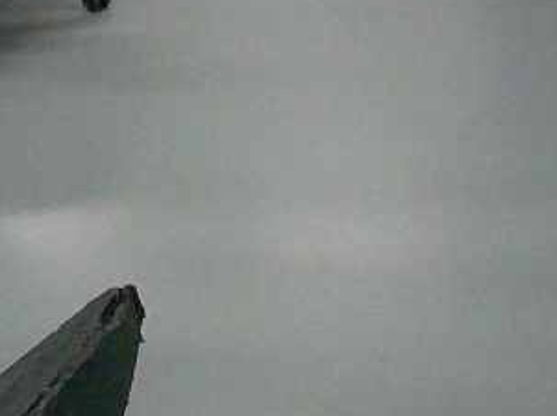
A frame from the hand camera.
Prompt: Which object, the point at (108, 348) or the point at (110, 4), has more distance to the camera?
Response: The point at (110, 4).

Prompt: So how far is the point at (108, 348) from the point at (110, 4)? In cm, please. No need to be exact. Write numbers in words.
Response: One hundred eighty centimetres.

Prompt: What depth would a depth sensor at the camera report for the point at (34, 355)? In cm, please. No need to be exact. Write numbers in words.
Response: Nine centimetres.

